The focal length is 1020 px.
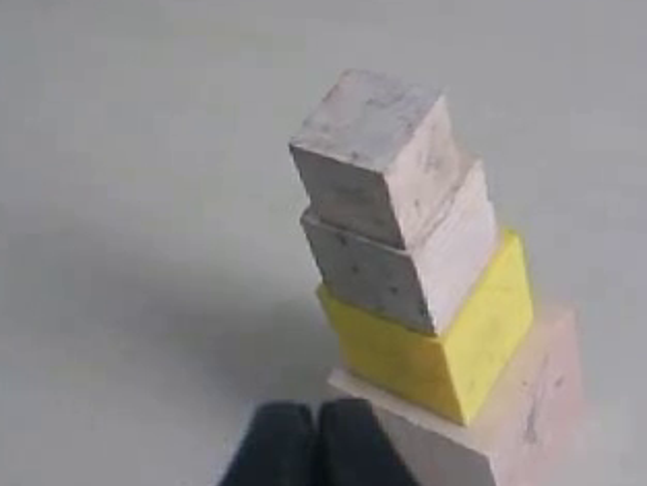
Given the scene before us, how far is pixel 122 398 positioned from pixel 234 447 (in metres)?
0.081

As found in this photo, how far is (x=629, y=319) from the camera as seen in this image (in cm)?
52.0

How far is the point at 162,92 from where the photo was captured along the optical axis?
0.744 metres

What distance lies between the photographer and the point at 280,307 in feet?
1.930

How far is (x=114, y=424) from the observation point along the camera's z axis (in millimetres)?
568

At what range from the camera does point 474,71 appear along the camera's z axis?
66.8cm

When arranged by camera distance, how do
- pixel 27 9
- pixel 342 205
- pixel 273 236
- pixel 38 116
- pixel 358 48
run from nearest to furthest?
pixel 342 205 → pixel 273 236 → pixel 358 48 → pixel 38 116 → pixel 27 9

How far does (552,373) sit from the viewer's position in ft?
1.455

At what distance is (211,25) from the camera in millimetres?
778

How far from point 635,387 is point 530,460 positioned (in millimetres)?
77

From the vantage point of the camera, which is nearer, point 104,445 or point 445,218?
point 445,218

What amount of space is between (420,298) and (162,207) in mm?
342

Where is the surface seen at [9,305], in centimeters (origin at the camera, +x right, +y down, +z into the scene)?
(-20.0, 3.9, 64.9)

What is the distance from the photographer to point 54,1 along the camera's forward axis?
863mm

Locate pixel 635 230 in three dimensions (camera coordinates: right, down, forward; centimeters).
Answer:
(16.8, -0.7, 55.4)

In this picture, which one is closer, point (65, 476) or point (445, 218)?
point (445, 218)

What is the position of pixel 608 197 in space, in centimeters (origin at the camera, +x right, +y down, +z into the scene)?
(15.9, -2.6, 57.3)

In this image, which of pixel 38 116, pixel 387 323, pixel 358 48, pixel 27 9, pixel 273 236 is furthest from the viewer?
pixel 27 9

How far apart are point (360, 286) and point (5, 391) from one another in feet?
1.026

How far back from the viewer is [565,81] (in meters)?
0.638

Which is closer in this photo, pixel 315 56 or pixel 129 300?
pixel 129 300

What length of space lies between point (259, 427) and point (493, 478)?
0.333 m

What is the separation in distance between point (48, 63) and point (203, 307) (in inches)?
12.18
